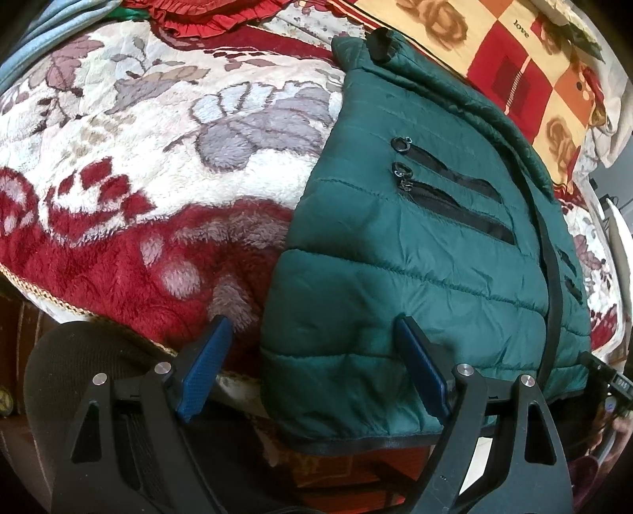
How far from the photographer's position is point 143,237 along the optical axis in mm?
116

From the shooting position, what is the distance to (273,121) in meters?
0.157

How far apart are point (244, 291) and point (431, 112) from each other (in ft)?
0.784

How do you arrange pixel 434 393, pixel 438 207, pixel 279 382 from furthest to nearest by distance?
pixel 438 207
pixel 279 382
pixel 434 393

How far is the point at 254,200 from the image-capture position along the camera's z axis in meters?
0.130

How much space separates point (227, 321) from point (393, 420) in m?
0.091

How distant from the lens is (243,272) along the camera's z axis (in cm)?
11.9

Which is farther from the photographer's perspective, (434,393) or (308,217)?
(308,217)

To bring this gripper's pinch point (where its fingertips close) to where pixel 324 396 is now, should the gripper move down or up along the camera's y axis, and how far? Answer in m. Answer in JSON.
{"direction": "down", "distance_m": 0.022}

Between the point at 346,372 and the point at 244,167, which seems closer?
the point at 346,372

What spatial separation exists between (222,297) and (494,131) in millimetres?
376

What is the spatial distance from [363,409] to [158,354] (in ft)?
0.356

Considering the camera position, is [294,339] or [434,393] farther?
[294,339]

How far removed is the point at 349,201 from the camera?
11.9cm

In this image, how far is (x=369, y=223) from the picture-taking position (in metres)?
0.116

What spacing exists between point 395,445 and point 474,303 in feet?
0.292

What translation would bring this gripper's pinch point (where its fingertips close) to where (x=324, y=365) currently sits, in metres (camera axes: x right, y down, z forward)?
(0.005, 0.009, -0.037)

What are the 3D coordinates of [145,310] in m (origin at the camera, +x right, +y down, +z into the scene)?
(-0.093, 0.028, 0.111)

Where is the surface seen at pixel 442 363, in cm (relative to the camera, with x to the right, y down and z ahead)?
(4.6, 3.8, 7.3)

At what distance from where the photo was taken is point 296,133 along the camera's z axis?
15.3 cm

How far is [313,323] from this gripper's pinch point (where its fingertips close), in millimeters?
33

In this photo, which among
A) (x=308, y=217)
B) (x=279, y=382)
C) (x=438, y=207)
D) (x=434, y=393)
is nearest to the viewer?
(x=434, y=393)

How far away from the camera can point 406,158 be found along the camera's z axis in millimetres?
144

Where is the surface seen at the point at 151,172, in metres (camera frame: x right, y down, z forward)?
(-0.108, -0.058, 0.130)

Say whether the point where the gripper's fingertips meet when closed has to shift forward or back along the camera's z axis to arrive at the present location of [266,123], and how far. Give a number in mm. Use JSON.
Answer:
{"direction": "forward", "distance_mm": 25}

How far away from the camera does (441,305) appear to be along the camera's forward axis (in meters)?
0.112

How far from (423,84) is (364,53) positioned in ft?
0.290
